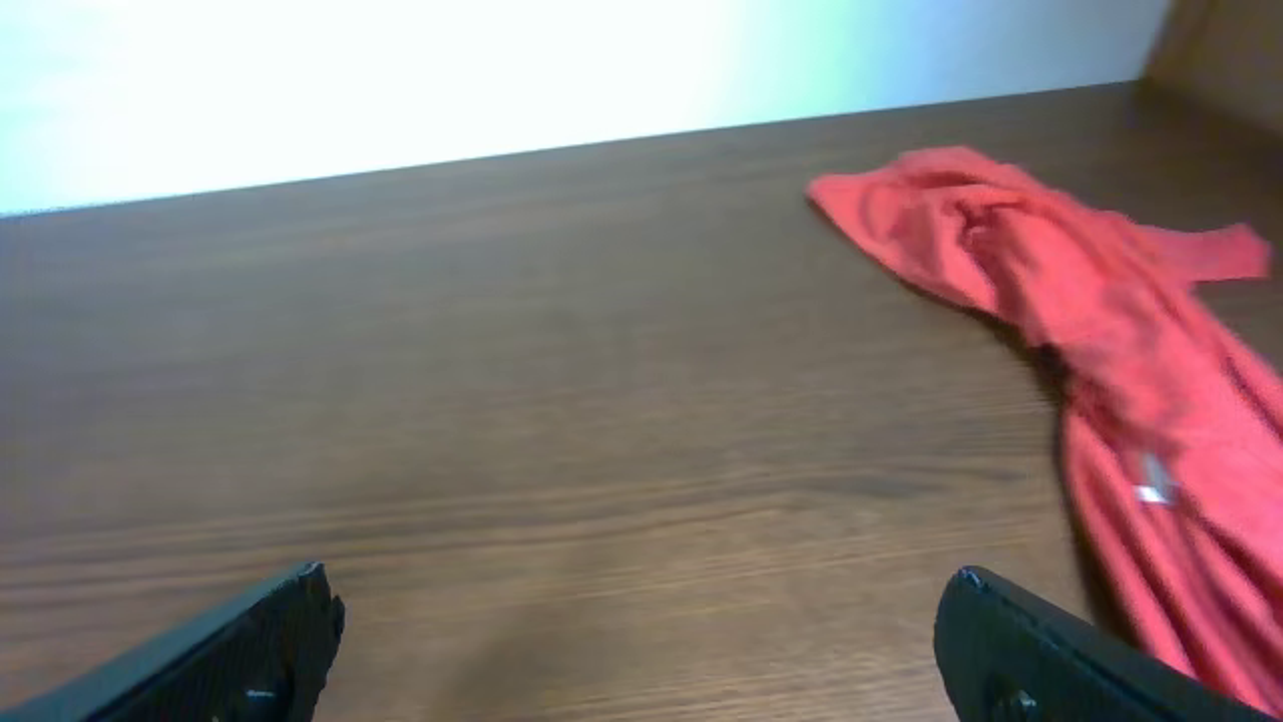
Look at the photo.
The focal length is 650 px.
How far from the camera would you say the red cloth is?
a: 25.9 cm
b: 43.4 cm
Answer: a
